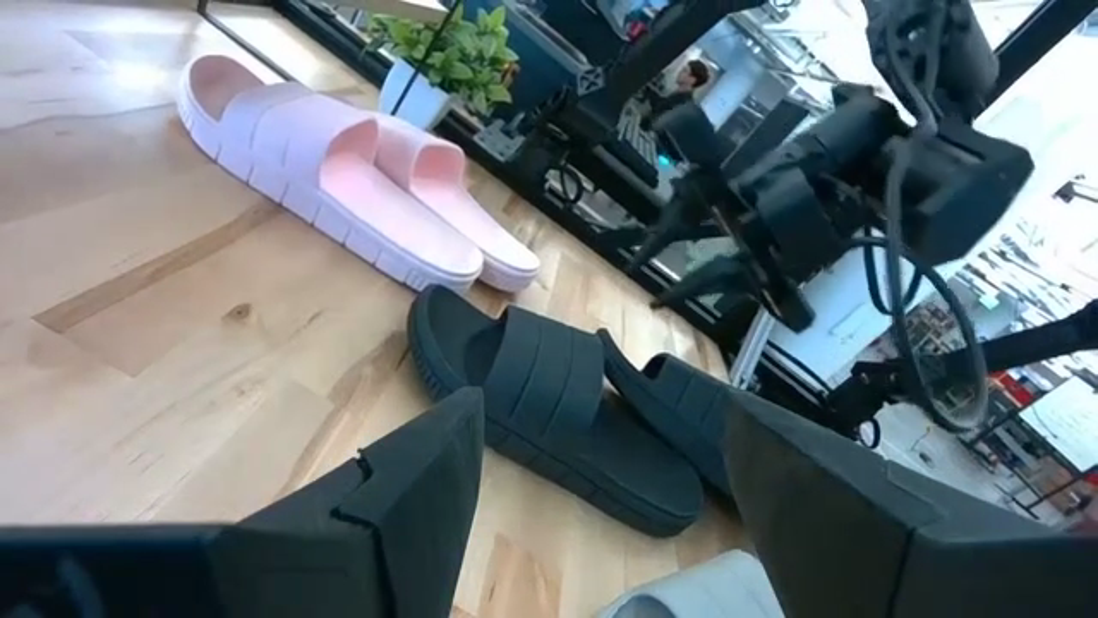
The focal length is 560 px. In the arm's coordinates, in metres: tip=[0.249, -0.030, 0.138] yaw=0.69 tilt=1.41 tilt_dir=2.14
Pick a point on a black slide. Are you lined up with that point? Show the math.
Black slide: pixel (561, 428)
Where the gripper would land if lowered vertically: below the image
Error right in the image ≈ 0.087 m
Error up in the image ≈ 0.163 m
Image right, in the arm's axes = (cos(yaw), sin(yaw)) = (cos(0.69), sin(0.69)) = (0.771, 0.637)
Image up, in the arm's axes = (-sin(yaw), cos(yaw)) = (-0.637, 0.771)
Move = error right × image right + error up × image up = 0.087 × (0.771, 0.637) + 0.163 × (-0.637, 0.771) = (-0.037, 0.181) m
Target = tip + move = (0.249, -0.030) + (-0.037, 0.181) = (0.212, 0.151) m
Length of the move = √((-0.037)² + 0.181²) = 0.185 m
Lined up (within 0.02 m)? 0.185 ≥ 0.02, so no
